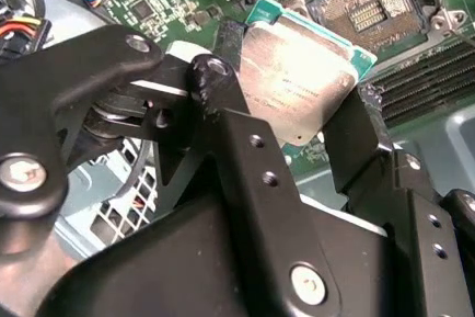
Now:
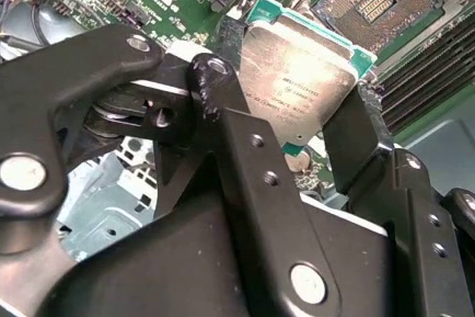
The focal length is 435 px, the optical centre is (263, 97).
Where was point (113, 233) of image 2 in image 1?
hidden
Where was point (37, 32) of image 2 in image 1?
out of view
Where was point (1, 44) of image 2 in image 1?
out of view
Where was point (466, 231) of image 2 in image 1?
on the gripper
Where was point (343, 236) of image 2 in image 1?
on the gripper
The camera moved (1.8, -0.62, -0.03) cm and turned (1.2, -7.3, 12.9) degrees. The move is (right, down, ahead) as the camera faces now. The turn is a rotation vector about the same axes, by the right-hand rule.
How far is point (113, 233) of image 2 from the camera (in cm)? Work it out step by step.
Same point in image 1: hidden, so can't triangulate
Depth by eye ≈ 25.6 cm
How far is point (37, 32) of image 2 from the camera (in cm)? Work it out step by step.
Same point in image 1: out of view, so can't triangulate
Depth by eye ≈ 27.4 cm
